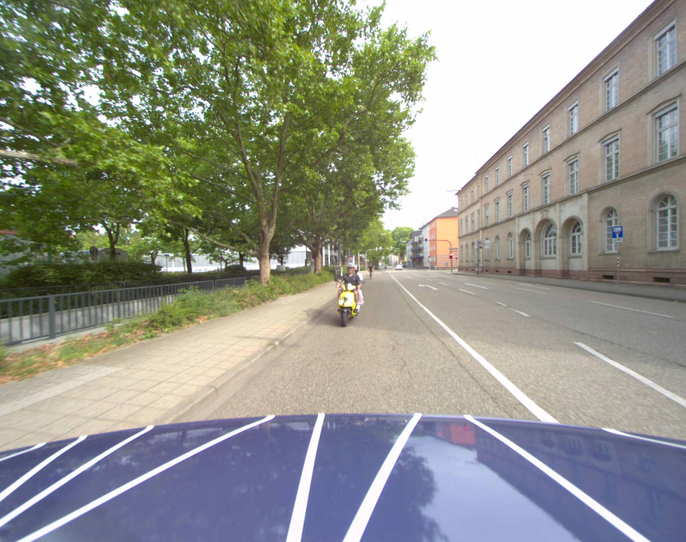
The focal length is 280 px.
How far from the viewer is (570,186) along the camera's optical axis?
2189cm

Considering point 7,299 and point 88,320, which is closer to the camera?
point 7,299

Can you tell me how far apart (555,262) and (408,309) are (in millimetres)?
19537

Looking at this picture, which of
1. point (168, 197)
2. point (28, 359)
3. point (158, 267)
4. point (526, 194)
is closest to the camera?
point (28, 359)

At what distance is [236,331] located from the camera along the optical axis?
6.93 metres

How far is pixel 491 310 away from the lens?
10156 mm

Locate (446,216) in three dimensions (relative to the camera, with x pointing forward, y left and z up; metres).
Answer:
(67.92, -23.43, 12.46)

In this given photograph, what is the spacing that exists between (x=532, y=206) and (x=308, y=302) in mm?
24345

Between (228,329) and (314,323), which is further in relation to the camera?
(314,323)

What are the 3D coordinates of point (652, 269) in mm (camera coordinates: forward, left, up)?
(15590, -15392, 53)

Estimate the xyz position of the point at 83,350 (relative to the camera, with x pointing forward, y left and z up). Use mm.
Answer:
(5472, 5378, -1646)

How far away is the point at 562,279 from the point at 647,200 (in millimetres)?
8097

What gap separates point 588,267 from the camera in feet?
65.3

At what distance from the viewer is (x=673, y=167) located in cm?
1441

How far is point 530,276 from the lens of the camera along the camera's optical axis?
27.0 meters

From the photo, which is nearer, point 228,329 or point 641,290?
point 228,329

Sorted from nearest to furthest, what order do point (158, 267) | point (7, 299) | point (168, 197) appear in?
point (168, 197) → point (7, 299) → point (158, 267)

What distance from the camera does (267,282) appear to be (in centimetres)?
1321

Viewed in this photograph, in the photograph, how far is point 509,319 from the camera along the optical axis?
853cm

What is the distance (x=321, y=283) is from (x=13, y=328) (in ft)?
52.9

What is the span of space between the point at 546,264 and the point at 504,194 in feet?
34.6

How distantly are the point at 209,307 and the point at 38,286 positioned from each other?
25.9ft

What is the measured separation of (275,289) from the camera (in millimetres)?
12884
